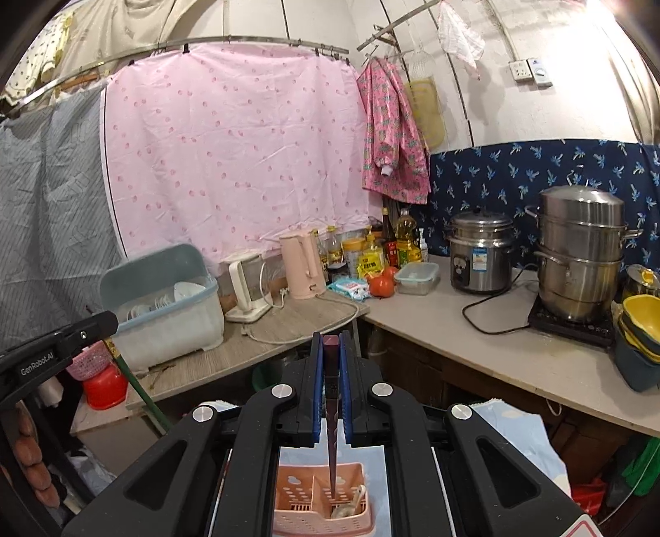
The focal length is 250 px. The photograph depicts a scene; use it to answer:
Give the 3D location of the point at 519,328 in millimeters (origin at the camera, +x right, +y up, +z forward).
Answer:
(516, -138, 558)

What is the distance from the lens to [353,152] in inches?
45.62

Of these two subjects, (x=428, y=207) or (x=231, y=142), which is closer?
(x=231, y=142)

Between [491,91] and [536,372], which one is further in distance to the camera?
[491,91]

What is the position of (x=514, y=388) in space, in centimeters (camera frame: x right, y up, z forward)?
(43.6, -26.5, 45.6)

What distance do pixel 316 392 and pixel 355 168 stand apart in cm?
125.3

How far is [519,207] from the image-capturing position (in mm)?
782

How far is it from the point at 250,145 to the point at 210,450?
1.04m

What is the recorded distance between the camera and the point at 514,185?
0.76 meters

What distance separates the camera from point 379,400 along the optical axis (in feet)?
0.23

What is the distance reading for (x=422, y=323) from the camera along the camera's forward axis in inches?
28.41

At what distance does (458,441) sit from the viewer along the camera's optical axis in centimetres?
4.9

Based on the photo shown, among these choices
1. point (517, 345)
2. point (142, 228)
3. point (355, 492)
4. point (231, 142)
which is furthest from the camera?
point (231, 142)

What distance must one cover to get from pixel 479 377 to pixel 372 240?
2.229 feet

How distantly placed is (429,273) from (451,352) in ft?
1.30

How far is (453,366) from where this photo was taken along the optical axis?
2.191 ft

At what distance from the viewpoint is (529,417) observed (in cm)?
31.2
